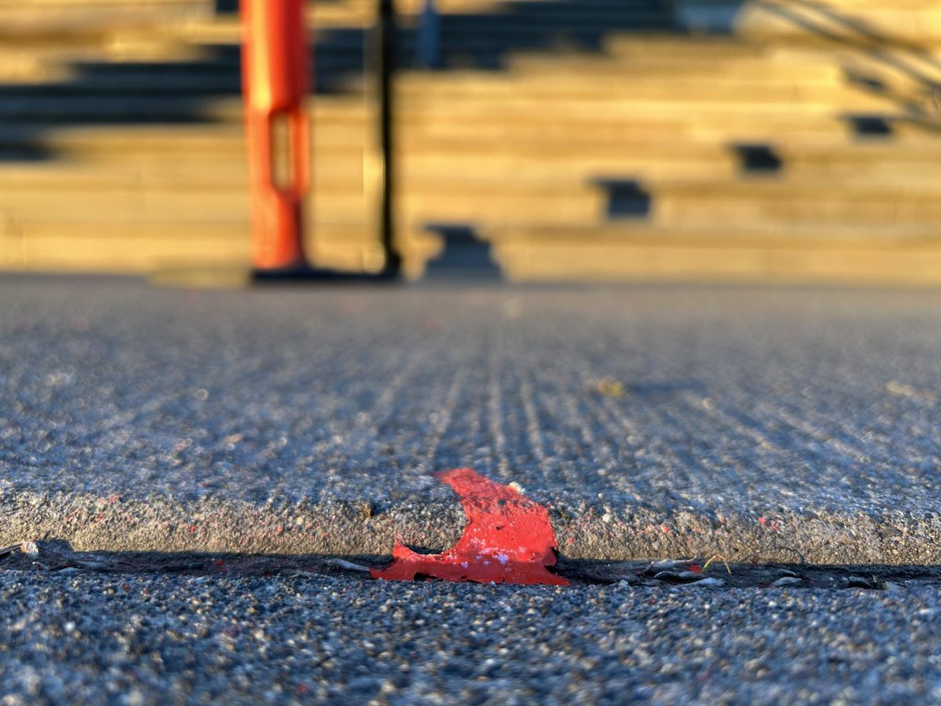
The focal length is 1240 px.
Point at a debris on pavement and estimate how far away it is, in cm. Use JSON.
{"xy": [486, 540], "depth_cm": 30.5}
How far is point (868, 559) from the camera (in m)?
0.30
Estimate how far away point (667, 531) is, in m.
0.31
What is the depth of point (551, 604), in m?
0.29
